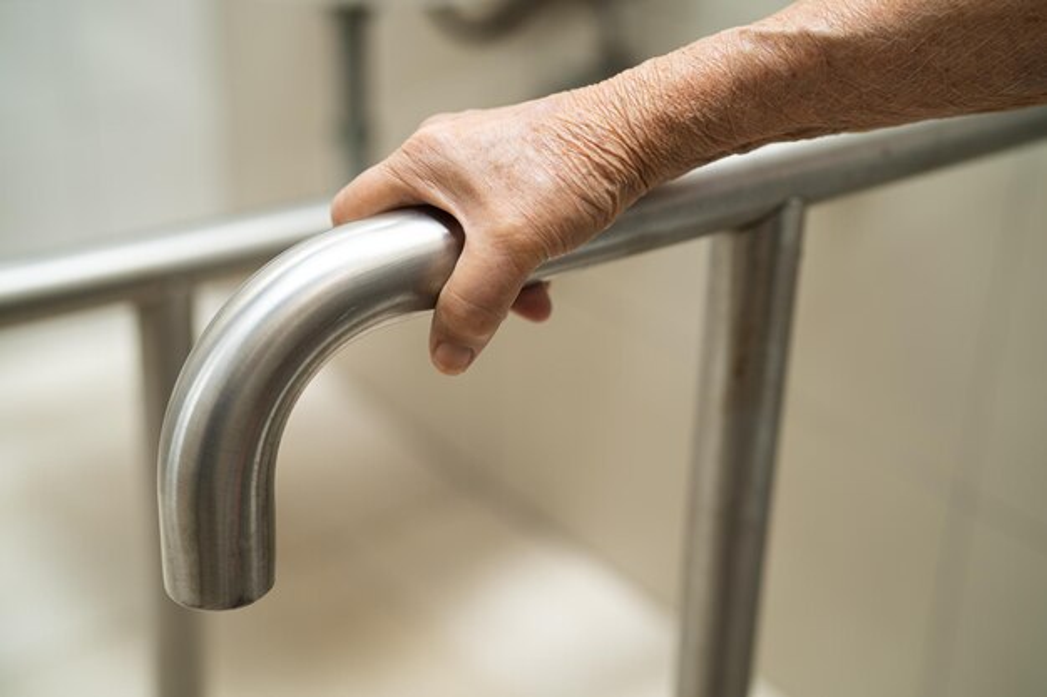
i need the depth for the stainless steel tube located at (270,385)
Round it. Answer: 25in from the camera.
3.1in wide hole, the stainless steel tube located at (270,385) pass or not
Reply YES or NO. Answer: YES
